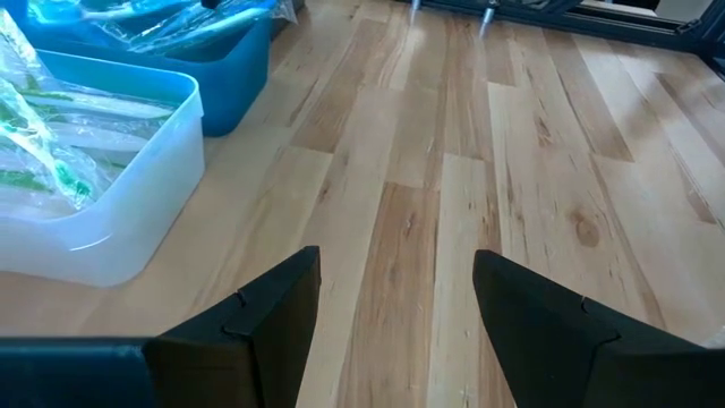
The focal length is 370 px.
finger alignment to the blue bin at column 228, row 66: Left by 4.2 inches; up by 2.4 inches
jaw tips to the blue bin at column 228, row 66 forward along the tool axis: 6.9 inches
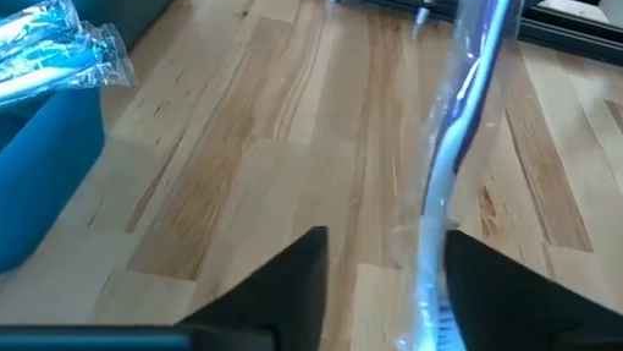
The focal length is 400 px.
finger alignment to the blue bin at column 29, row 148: Left by 6.2 inches; up by 0.4 inches
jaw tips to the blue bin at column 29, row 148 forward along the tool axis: 3.0 inches
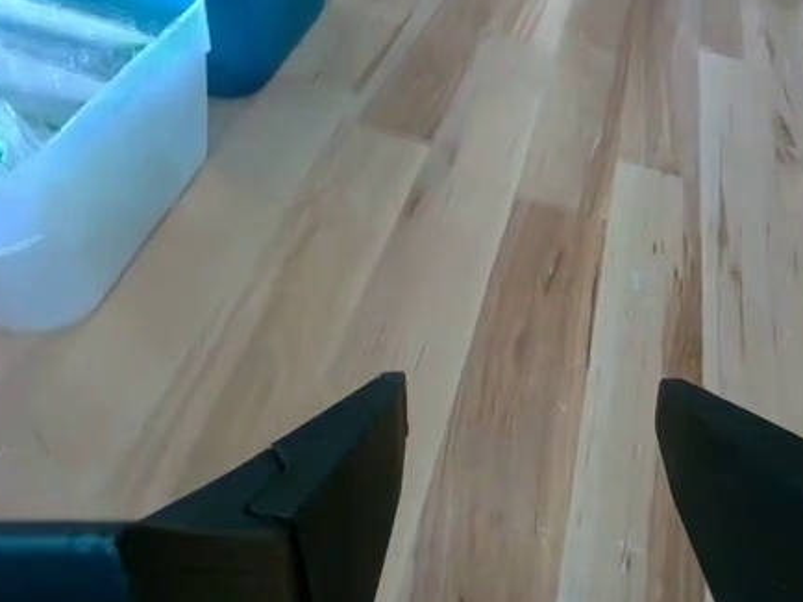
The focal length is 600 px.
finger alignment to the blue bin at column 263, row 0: Left by 4.0 inches; up by 3.6 inches
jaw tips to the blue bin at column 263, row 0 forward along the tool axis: 7.1 inches
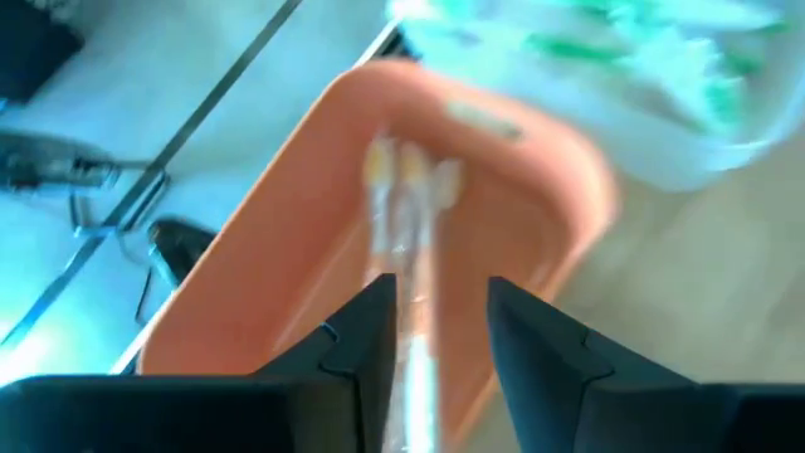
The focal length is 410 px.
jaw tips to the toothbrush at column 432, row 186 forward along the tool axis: 5.7 inches
